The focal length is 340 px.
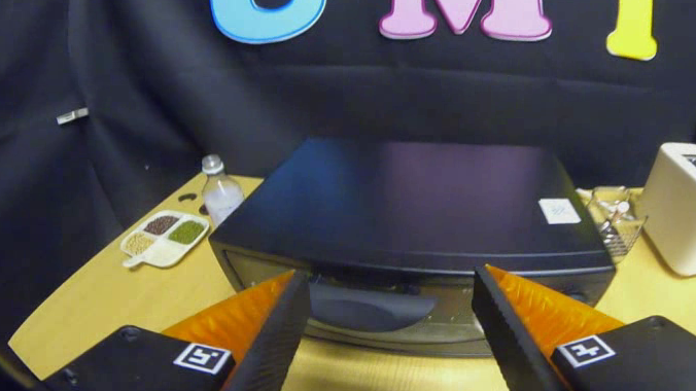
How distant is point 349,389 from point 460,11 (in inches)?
28.83

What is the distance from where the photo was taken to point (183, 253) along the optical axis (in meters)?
0.512

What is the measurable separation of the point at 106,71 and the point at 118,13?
0.181m

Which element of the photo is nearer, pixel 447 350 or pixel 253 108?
pixel 447 350

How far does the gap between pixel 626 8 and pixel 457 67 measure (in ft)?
1.491

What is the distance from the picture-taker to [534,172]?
11.92 inches

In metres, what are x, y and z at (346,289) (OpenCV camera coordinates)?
(-0.002, 0.077, 0.232)

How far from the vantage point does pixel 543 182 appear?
0.934 feet

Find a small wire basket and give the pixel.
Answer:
[616, 219]

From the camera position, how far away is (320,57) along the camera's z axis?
2.152 feet

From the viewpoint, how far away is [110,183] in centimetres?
82.6

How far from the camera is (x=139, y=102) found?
0.744 metres

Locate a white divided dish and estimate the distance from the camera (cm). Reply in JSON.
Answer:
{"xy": [166, 238], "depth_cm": 54.9}

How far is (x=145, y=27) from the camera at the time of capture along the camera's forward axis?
632mm

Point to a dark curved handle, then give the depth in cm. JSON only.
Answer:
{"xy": [372, 308], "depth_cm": 21.3}

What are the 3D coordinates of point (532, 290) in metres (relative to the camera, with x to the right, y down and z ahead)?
(0.072, 0.048, 0.118)

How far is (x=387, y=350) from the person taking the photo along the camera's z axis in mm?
325

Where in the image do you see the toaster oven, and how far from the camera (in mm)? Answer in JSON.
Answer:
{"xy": [412, 209], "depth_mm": 277}

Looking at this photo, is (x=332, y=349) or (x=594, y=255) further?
(x=332, y=349)

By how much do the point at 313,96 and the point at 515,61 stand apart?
0.445m

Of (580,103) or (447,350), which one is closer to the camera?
(447,350)

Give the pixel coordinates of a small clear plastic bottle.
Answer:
(221, 190)
